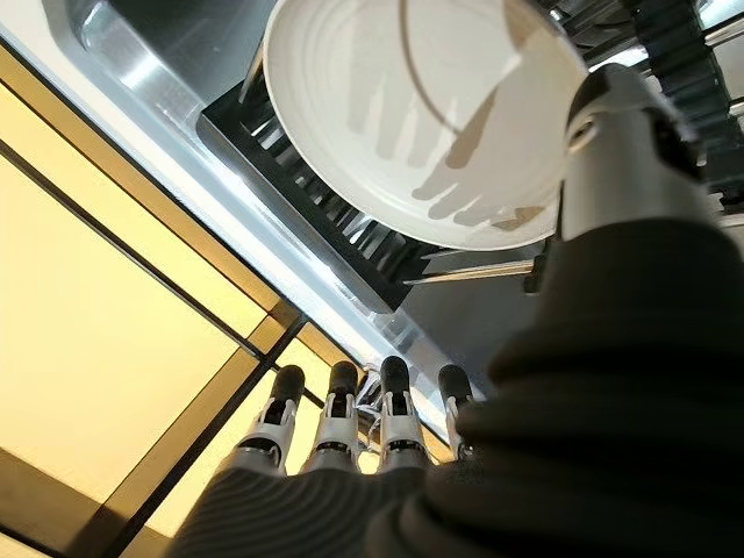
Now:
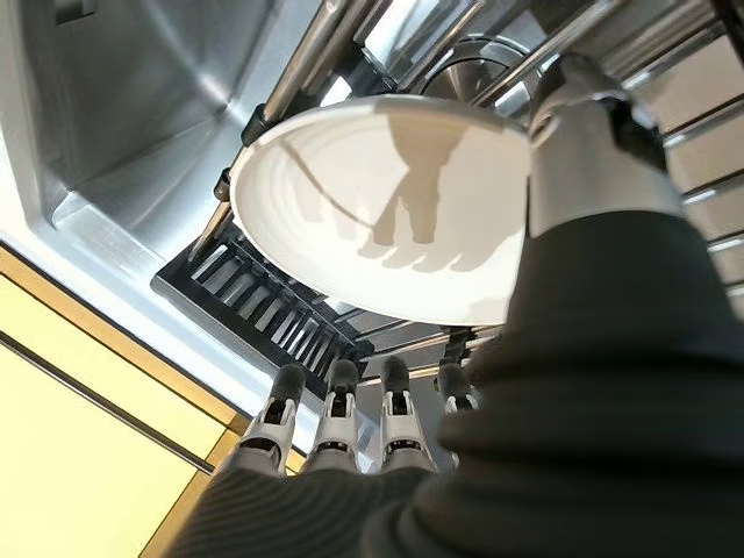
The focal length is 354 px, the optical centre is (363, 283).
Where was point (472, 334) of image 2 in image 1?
hidden
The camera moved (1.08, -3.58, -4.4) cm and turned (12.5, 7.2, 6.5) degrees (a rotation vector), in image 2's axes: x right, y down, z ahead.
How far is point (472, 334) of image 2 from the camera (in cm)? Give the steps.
Match in image 1: hidden, so can't triangulate
Estimated depth ~ 25.0 cm
